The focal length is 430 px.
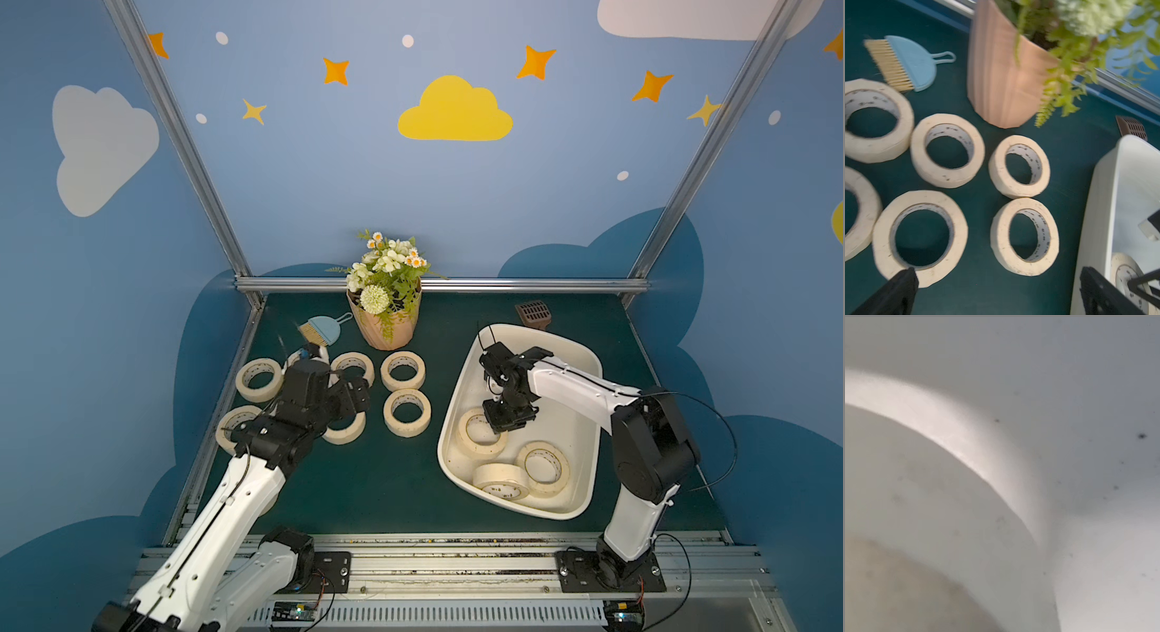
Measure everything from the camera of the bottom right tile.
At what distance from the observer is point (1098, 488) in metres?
0.114

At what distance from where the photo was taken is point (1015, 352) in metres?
0.099

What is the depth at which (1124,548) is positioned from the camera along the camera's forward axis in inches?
4.81

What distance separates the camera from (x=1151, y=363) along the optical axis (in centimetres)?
9.8

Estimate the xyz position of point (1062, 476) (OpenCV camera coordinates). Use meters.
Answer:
(0.015, 0.000, 0.113)

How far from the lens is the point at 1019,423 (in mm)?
107

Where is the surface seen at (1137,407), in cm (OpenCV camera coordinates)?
(3.2, -1.5, 10.3)

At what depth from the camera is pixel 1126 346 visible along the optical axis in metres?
0.097

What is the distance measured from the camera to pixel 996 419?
10.7 cm

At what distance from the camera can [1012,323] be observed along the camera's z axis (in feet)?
0.315

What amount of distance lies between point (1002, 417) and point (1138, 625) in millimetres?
75

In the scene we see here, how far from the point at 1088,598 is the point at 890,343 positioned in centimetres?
8.7

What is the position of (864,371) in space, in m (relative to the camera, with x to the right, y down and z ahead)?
(-0.033, -0.023, 0.103)

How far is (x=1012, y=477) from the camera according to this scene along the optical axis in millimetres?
114
